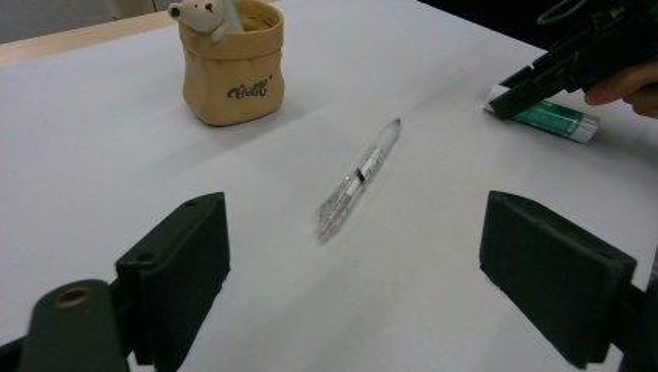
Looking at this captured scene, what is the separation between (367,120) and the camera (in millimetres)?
310

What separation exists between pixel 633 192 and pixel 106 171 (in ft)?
1.36

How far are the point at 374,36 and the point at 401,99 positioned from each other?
14.9cm

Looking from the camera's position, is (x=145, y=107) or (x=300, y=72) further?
(x=300, y=72)

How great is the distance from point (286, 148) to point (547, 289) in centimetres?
21.8

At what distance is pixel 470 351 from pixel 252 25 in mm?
282

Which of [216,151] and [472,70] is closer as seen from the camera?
[216,151]

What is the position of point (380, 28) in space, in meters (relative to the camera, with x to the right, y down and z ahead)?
(0.074, -0.215, 0.458)

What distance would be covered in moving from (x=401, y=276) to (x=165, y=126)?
0.22m

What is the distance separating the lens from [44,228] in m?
0.20

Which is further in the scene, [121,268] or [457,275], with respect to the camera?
[457,275]

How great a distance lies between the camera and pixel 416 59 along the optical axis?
405 millimetres

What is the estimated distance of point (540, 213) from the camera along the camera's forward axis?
8.2 centimetres

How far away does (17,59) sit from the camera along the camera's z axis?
35.2cm

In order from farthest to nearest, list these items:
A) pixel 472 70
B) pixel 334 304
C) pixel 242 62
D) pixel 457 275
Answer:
pixel 472 70, pixel 242 62, pixel 457 275, pixel 334 304

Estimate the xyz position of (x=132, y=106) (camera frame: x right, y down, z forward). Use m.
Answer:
(-0.168, -0.068, 0.287)

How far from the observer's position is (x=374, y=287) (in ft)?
0.64

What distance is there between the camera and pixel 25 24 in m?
1.49

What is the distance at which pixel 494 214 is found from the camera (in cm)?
9.2

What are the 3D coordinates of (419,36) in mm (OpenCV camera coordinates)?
(126, -202, 454)

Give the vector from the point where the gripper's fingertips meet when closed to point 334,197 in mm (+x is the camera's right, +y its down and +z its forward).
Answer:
(-6, 2, 122)

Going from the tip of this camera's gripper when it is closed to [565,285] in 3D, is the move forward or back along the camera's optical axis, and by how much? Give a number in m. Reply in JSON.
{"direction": "back", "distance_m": 0.041}

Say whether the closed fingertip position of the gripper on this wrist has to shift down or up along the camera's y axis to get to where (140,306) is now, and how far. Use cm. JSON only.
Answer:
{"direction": "down", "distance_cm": 1.6}

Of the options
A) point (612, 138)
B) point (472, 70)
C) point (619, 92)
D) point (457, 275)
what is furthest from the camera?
point (472, 70)

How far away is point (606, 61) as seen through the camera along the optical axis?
0.833 feet

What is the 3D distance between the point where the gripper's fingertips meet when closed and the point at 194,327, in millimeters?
61

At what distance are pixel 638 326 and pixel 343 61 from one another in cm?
36.4
